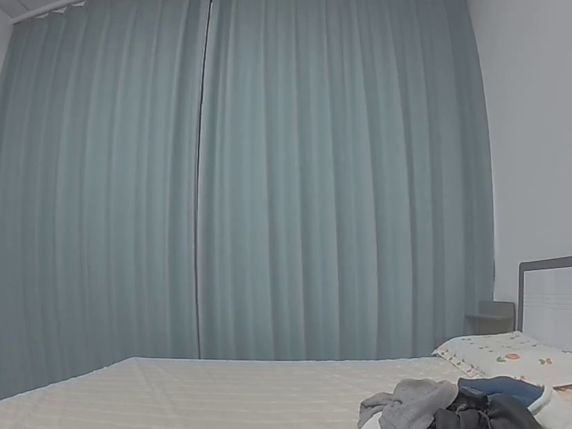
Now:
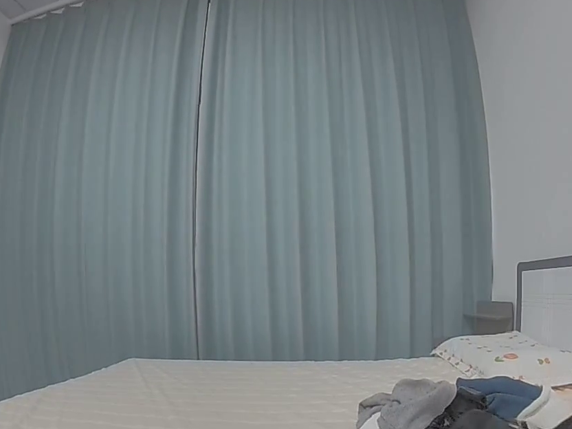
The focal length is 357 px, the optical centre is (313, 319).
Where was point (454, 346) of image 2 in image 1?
[456, 346]
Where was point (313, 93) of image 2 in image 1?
[315, 93]
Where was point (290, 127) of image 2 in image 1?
[292, 127]
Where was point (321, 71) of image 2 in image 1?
[323, 71]
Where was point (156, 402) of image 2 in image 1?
[158, 401]
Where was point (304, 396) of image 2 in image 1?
[305, 395]
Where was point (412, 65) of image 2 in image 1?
[414, 65]
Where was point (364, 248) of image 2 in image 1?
[366, 248]
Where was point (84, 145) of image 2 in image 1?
[86, 144]
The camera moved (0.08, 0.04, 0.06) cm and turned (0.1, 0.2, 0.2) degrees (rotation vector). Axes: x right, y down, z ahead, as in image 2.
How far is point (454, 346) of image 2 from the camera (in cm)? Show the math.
Same point in image 1: (456, 346)
Lens distortion: too large to triangulate
Depth ≈ 150.9 cm
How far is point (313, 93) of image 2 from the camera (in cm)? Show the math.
Same point in image 1: (315, 93)
Lens distortion: too large to triangulate
Depth ≈ 183.5 cm
